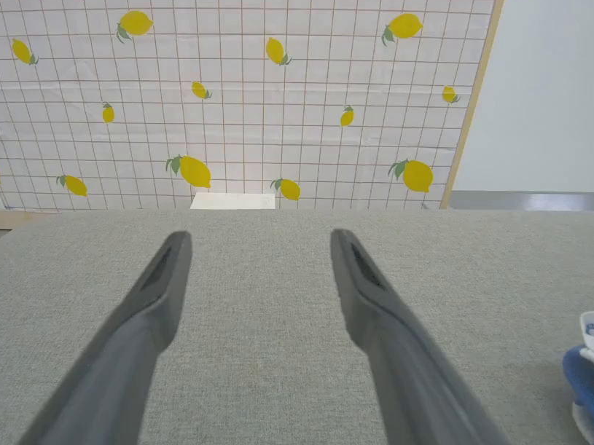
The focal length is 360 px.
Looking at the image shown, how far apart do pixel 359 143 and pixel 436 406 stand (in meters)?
0.889

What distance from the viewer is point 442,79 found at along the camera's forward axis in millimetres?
853

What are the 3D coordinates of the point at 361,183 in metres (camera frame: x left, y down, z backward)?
(-0.165, -0.105, -0.969)

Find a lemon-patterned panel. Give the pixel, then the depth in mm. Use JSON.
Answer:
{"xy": [219, 98], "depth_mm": 823}

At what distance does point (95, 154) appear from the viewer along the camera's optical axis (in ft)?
2.830

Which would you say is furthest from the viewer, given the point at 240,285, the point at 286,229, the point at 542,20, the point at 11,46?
the point at 542,20

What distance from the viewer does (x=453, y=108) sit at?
2.916ft

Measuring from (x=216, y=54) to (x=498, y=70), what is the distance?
2.505 feet

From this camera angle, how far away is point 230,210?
44.9cm

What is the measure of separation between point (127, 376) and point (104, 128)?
0.927 metres

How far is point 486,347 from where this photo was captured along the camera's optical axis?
0.269 m

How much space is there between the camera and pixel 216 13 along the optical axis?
0.733m

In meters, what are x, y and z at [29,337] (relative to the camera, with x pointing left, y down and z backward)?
(0.205, 0.089, -0.248)

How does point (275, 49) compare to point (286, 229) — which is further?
point (275, 49)

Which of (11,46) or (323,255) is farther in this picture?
(11,46)

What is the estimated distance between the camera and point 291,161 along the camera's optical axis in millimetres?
920

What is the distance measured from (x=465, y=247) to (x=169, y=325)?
0.365 metres

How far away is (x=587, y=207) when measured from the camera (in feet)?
4.192
